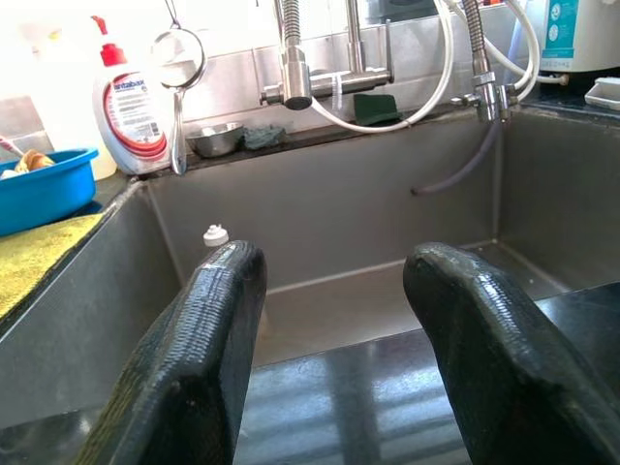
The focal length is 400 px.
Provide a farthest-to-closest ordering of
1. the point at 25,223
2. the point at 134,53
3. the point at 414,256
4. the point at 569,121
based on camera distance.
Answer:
the point at 134,53, the point at 569,121, the point at 25,223, the point at 414,256

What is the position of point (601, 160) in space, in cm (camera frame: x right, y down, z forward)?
(30.7, -7.1, 41.0)

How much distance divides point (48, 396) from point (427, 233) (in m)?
0.518

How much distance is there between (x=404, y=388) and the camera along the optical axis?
117mm

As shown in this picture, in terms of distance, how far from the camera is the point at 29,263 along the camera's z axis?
290 mm

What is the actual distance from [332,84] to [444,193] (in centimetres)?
23.4

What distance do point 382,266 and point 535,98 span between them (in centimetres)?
31.8

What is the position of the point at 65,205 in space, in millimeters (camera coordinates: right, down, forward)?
(-240, -22, 383)

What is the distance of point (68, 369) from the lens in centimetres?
26.5

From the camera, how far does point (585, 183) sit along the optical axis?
0.434 m

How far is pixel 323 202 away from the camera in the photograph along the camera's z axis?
56.8cm

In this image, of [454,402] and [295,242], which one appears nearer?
[454,402]

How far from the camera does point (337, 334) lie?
51.8 cm

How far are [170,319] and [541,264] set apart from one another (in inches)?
22.88

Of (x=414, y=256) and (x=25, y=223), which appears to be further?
(x=25, y=223)

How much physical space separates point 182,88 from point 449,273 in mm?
512

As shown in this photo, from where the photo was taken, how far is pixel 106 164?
51.7 cm

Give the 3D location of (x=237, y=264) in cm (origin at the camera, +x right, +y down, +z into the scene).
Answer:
(-1.5, 0.7, 8.0)

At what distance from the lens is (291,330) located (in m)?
0.537

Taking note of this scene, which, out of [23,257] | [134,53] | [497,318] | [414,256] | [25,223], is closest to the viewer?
[497,318]

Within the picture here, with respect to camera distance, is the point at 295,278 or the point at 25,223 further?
the point at 295,278

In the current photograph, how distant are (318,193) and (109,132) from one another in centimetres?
27.9

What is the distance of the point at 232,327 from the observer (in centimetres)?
6.6
